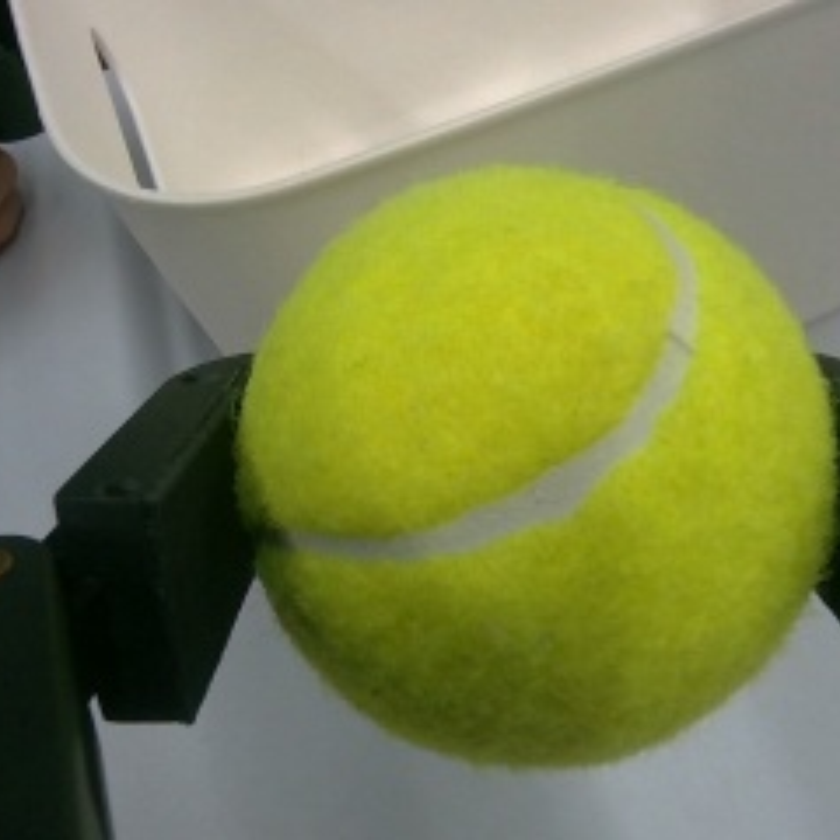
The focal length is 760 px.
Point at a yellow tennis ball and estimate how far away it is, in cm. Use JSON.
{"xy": [540, 460], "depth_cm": 6.8}
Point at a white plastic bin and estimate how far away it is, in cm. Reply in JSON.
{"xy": [834, 120], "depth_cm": 15.8}
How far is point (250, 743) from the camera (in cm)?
21.7
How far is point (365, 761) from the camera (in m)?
0.211
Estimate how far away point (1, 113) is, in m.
0.200
